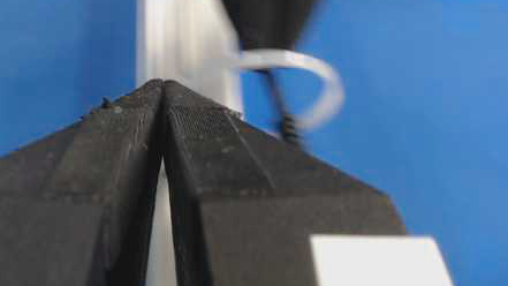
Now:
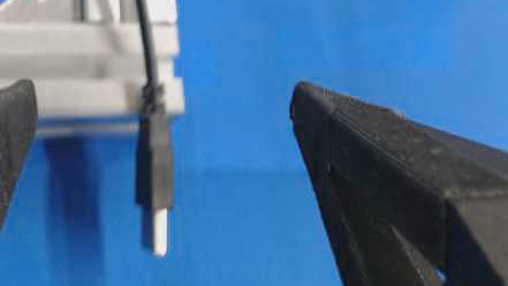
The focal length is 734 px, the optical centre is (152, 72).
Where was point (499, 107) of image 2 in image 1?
out of view
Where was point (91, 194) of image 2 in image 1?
out of view
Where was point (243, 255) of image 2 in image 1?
out of view
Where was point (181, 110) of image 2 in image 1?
out of view
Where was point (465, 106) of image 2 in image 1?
out of view
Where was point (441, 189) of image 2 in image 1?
on the gripper
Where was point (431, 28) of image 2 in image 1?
out of view
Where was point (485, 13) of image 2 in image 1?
out of view
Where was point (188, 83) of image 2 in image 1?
out of view
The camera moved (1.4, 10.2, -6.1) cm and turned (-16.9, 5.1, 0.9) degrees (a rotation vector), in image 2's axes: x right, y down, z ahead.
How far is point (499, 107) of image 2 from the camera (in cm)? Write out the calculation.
Same point in image 1: out of view, so can't triangulate
Estimated depth ≈ 28.7 cm
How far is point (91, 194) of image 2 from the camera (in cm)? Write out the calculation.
Same point in image 1: out of view, so can't triangulate
Estimated depth ≈ 23.8 cm
